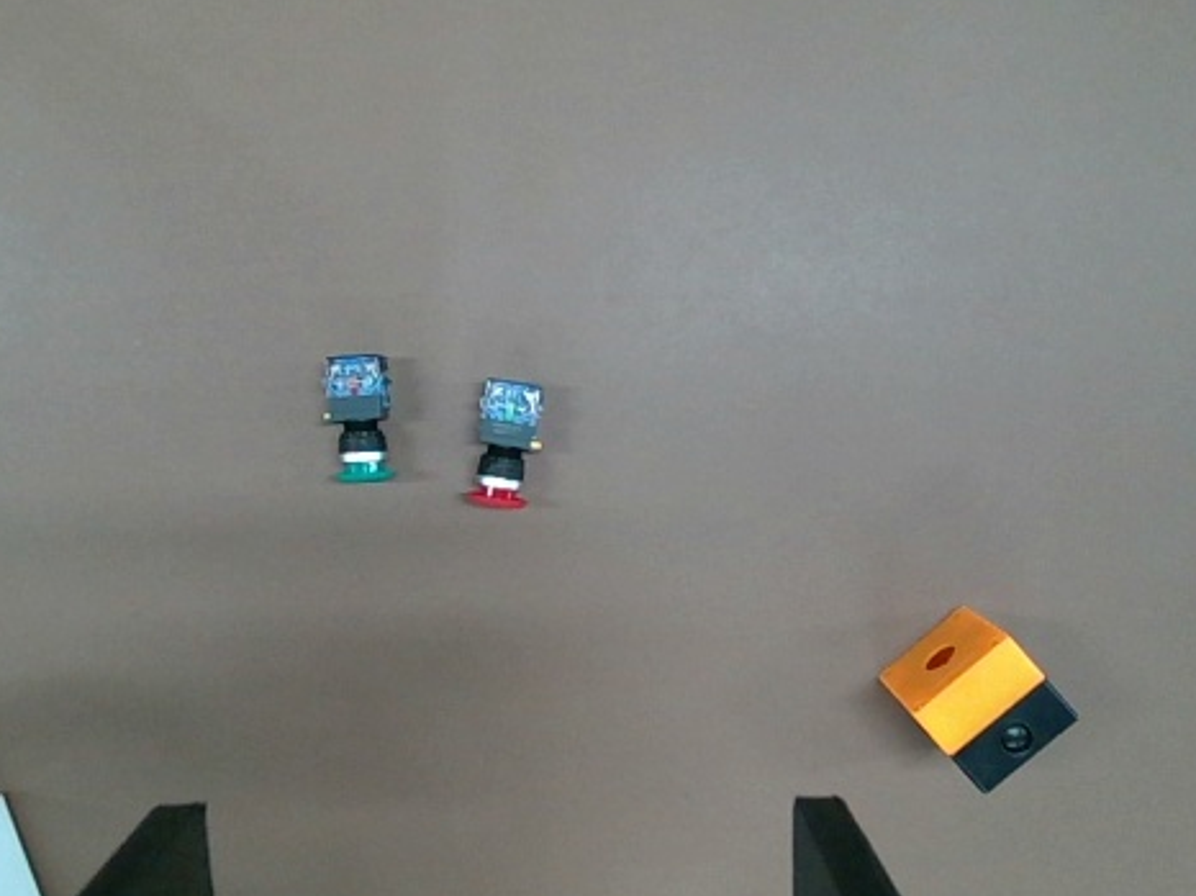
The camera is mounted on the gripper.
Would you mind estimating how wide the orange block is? 7.0 cm.
